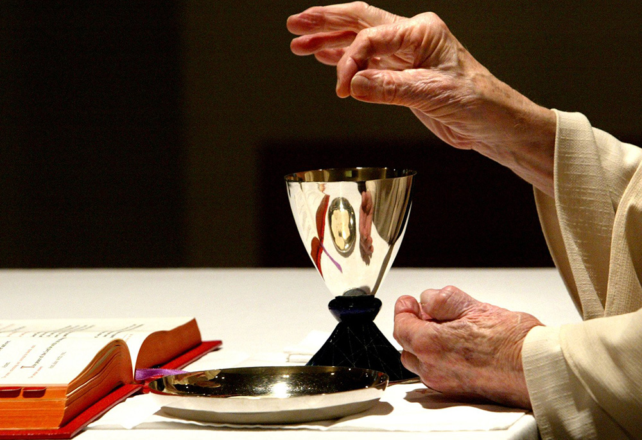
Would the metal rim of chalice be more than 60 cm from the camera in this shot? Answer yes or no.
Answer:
yes
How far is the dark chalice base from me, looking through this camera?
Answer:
approximately 104.3 cm
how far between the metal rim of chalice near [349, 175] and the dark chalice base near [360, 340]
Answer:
approximately 14.1 cm
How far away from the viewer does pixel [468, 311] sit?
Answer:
approximately 98.3 cm
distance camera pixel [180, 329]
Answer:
approximately 113.6 cm
